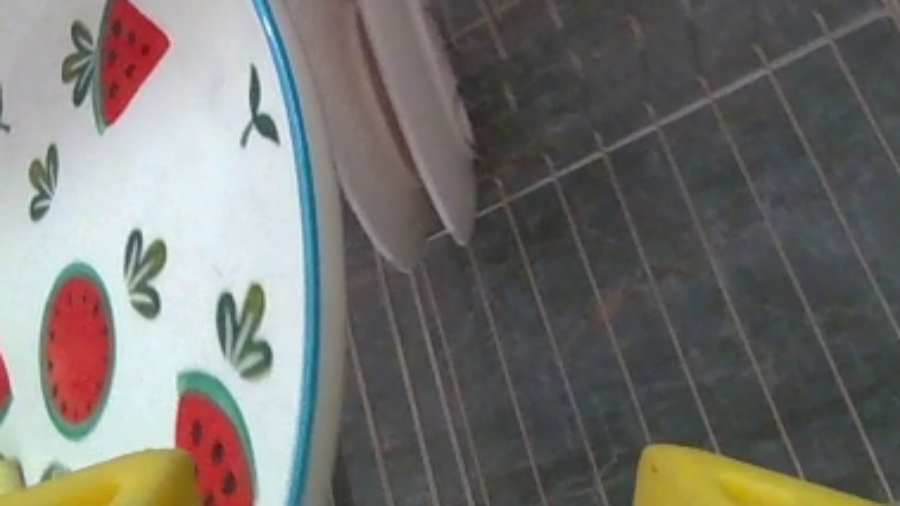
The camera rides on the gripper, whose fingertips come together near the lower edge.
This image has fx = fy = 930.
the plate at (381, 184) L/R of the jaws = Left
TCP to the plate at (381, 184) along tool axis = 30.1 centimeters
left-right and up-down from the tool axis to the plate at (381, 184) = Left: 1.5 centimeters, down: 12.9 centimeters
